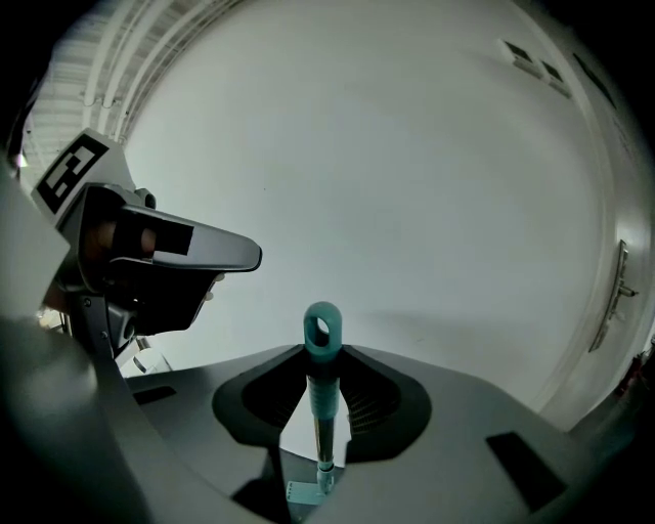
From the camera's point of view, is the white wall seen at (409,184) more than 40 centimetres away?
no
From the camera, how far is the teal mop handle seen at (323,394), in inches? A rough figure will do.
roughly 4 inches
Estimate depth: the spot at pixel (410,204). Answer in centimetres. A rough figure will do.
roughly 18 centimetres
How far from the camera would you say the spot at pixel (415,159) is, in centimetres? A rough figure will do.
roughly 16 centimetres
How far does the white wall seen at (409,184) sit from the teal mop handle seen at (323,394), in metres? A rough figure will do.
roughly 0.24 metres
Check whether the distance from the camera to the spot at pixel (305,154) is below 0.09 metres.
no
